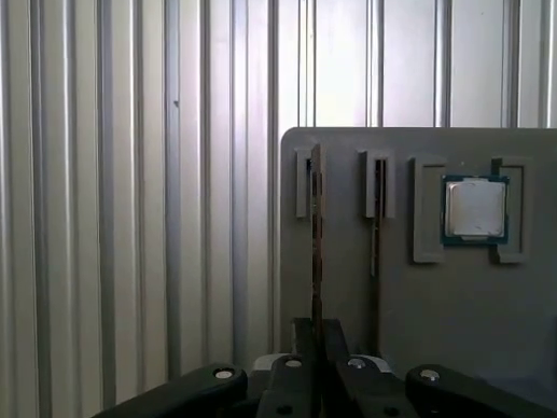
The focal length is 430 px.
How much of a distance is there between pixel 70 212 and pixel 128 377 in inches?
4.12

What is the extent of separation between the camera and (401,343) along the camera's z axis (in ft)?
0.799

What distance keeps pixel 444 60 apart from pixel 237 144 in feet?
0.421

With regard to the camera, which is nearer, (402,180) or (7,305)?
(402,180)

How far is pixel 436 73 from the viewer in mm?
240

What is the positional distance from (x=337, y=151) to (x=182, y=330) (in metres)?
0.139

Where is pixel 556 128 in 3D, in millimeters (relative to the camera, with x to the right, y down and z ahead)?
(156, -45, 234)

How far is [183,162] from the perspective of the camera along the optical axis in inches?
9.79

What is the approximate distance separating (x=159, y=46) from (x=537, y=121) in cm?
22.2

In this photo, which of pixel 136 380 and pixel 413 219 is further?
pixel 136 380

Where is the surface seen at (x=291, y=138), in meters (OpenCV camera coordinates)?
(0.007, -0.040, 0.240)

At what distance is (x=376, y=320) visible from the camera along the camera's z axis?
241 mm

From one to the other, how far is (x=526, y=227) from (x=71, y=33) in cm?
28.0

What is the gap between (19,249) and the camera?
25.5 centimetres

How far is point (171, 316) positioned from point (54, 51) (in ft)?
0.561

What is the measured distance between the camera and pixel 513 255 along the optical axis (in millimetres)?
229

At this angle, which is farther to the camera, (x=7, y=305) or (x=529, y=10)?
(x=7, y=305)

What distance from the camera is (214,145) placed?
0.812ft

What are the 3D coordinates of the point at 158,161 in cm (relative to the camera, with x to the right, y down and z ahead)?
(-7.0, -2.8, 24.9)

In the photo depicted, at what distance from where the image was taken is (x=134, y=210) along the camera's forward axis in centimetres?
25.1

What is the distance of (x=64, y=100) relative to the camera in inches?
9.81
